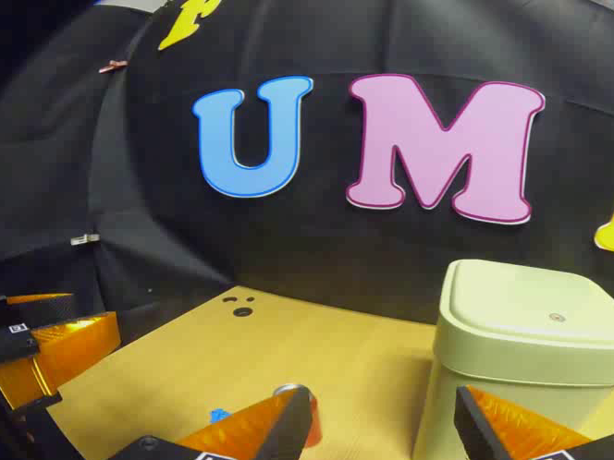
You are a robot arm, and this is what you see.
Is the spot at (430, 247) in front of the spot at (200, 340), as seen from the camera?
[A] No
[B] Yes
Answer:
[B] Yes
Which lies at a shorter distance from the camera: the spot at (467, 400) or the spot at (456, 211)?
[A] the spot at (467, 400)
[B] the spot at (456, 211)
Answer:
[A] the spot at (467, 400)
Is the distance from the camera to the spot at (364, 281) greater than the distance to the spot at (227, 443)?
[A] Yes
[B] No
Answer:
[A] Yes
